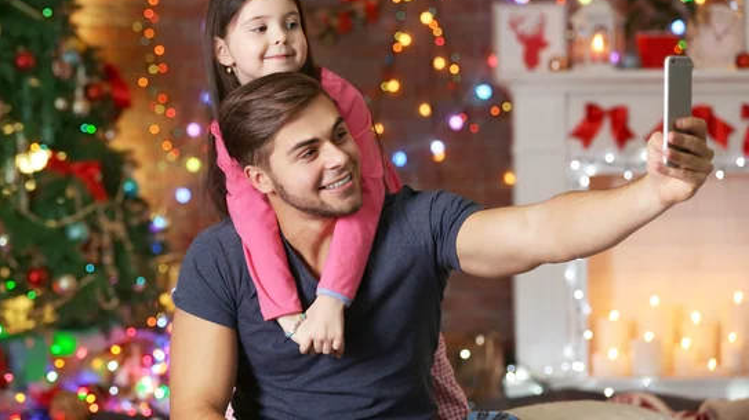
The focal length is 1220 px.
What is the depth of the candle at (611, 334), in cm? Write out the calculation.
Edges: (617, 311), (617, 351)
Physical size ≈ 14.6 cm
Apparent size = 351 - 311 = 40 px
Depth = focal length * physical size / apparent size = 1220 * 14.6 / 40 = 445.3 cm
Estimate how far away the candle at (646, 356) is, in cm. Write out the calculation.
Edges: (647, 331), (646, 377)
Physical size ≈ 16.4 cm
Apparent size = sqrt((647 - 646)^2 + (377 - 331)^2) = 46 px
Depth = focal length * physical size / apparent size = 1220 * 16.4 / 46 = 435.0 cm
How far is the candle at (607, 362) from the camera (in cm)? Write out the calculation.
Edges: (591, 362), (628, 362)
Physical size ≈ 13.5 cm
Apparent size = 628 - 591 = 37 px
Depth = focal length * physical size / apparent size = 1220 * 13.5 / 37 = 445.1 cm
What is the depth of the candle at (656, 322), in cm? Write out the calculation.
Edges: (652, 295), (669, 350)
Physical size ≈ 22.0 cm
Apparent size = sqrt((669 - 652)^2 + (350 - 295)^2) = 58 px
Depth = focal length * physical size / apparent size = 1220 * 22.0 / 58 = 462.8 cm
